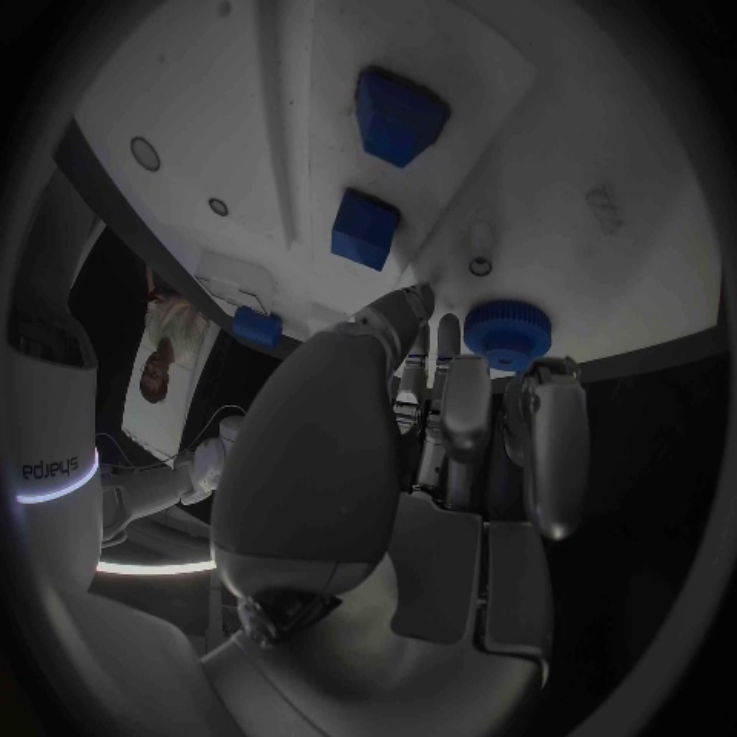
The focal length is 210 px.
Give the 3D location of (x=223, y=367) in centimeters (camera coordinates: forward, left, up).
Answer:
(118.2, 98.6, 1.0)

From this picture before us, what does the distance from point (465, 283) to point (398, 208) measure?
0.057m

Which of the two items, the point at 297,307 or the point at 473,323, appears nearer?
the point at 473,323

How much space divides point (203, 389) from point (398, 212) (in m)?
1.598

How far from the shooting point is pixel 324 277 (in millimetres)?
126

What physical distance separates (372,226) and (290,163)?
0.043m

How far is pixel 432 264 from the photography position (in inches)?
4.02

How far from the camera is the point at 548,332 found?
0.098 meters

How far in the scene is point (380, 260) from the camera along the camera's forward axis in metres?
0.072

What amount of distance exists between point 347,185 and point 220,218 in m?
0.083

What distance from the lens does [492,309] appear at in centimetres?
10.7

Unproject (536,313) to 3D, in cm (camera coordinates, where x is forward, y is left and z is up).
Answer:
(9.5, -9.4, 2.5)

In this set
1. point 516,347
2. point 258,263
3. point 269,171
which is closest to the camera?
point 269,171

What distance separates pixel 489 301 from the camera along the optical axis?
110 millimetres

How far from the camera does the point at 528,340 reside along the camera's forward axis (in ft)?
0.347

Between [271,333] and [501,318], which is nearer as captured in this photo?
[501,318]

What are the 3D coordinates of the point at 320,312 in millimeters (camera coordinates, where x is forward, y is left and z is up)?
(182, 47, 41)

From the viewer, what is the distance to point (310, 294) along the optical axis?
6.61 inches

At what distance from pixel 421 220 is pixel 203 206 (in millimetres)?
116

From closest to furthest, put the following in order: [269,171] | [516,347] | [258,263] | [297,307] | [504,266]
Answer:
[269,171], [504,266], [516,347], [258,263], [297,307]

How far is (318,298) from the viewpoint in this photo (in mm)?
172

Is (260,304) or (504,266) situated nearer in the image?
(504,266)
